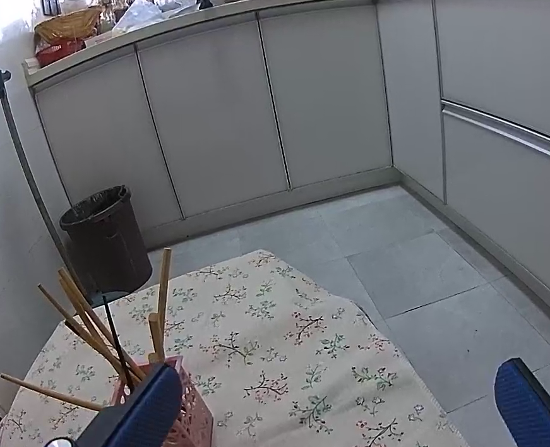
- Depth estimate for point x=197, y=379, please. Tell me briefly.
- Around 0.48 m.
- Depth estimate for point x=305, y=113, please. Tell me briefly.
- Around 1.32 m.
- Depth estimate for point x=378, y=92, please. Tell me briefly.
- Around 1.32 m.
